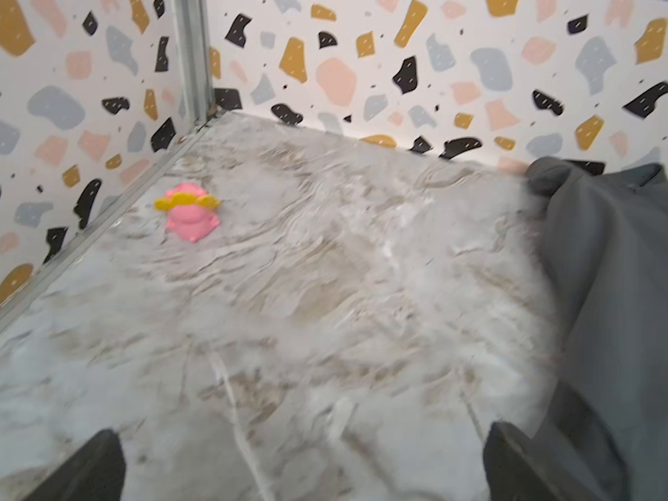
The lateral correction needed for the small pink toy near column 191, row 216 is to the left.
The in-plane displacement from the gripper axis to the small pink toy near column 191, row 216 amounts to 0.093 m left and 0.052 m down.
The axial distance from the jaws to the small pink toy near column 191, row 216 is 0.247 m.
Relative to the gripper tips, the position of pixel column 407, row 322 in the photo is higher.
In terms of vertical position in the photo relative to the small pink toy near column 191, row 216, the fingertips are further down.
